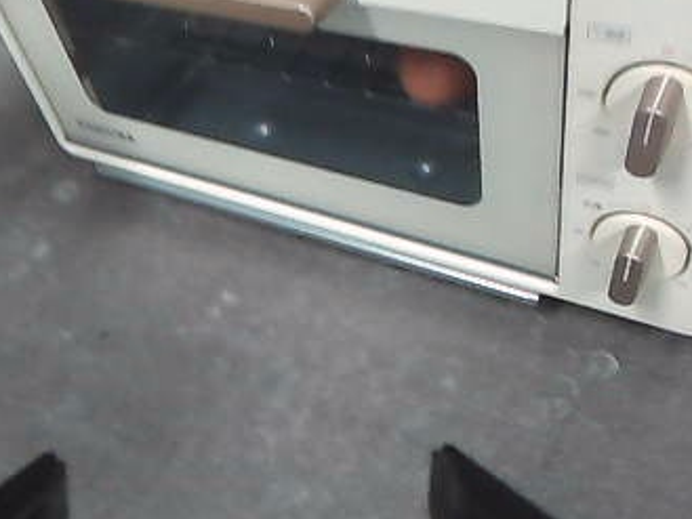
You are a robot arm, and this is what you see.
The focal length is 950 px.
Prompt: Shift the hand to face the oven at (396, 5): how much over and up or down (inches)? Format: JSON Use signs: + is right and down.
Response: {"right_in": 2.1, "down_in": -1.3}

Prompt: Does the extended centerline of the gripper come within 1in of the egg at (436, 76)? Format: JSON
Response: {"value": false}

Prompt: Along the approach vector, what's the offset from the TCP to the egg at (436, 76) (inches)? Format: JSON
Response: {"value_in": 10.9}

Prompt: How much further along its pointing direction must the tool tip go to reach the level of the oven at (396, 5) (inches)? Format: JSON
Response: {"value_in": 9.7}

